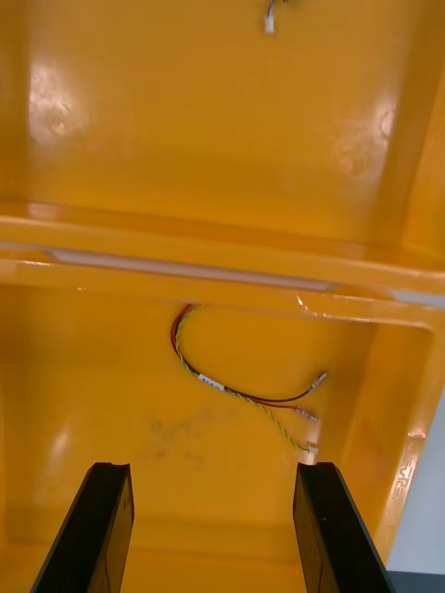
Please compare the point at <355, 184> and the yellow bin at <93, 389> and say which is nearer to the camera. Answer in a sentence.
That would be the point at <355, 184>.
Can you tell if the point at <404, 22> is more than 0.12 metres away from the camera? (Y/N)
Y
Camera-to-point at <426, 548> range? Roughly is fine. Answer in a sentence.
It's roughly 0.36 metres from the lens.
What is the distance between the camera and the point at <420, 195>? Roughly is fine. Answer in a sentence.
The depth is 0.26 metres.
